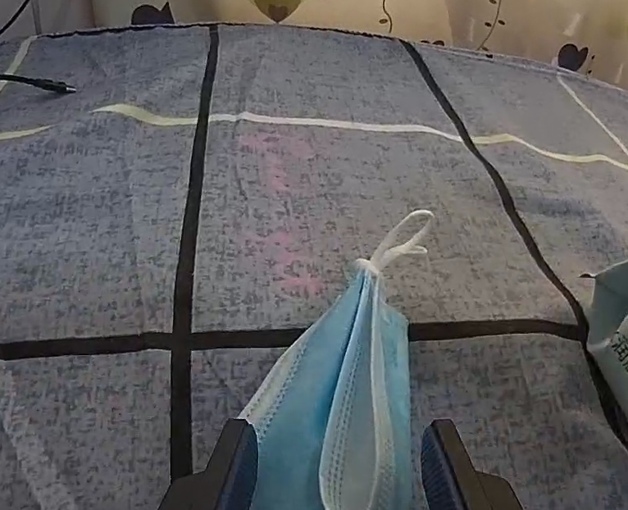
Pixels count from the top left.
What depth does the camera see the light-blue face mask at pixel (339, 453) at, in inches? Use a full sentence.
The z-distance from the camera to the light-blue face mask at pixel (339, 453) is 4.4 inches.
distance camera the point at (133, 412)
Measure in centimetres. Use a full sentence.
The point at (133, 412) is at a depth of 14.7 centimetres.
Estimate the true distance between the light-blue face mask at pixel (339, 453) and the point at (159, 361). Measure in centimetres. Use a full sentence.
The segment joining the light-blue face mask at pixel (339, 453) and the point at (159, 361) has a length of 7.7 centimetres.
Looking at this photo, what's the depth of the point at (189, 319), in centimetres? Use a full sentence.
Measured from the camera, the point at (189, 319) is 17.5 centimetres away.
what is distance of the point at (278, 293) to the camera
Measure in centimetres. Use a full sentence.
Measured from the camera, the point at (278, 293) is 18.9 centimetres away.
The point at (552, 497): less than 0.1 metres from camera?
No.
